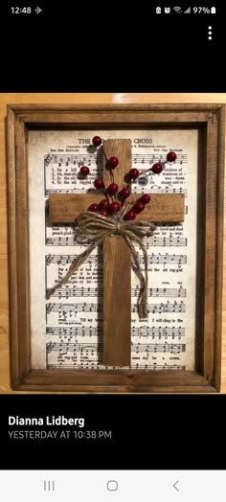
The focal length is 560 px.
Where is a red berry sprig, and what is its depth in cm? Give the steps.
Pixel: (125, 191)
Edge pixels: (88, 210), (173, 151)
Apparent span = sqrt((173 - 88)^2 + (210 - 151)^2) = 103 px
Real span: about 12.0 cm
Depth = focal length * real span / apparent span = 560 * 12.0 / 103 = 65.2 cm
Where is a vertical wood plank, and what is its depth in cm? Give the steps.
Pixel: (117, 272)
Edge pixels: (117, 140), (117, 364)
Apparent span = 364 - 140 = 224 px
Real span: about 26.5 cm
Depth = focal length * real span / apparent span = 560 * 26.5 / 224 = 66.2 cm
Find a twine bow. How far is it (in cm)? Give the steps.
Pixel: (106, 230)
Edge pixels: (79, 215), (146, 279)
Apparent span = sqrt((146 - 79)^2 + (279 - 215)^2) = 93 px
Real span: about 11.0 cm
Depth = focal length * real span / apparent span = 560 * 11.0 / 93 = 66.2 cm
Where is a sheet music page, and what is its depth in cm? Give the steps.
Pixel: (83, 290)
Edge pixels: (104, 367), (108, 131)
Apparent span = sqrt((108 - 104)^2 + (367 - 131)^2) = 236 px
Real span: about 28.5 cm
Depth = focal length * real span / apparent span = 560 * 28.5 / 236 = 67.6 cm
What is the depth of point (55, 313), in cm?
68.5
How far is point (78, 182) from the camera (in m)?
0.67
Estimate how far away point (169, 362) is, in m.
0.69
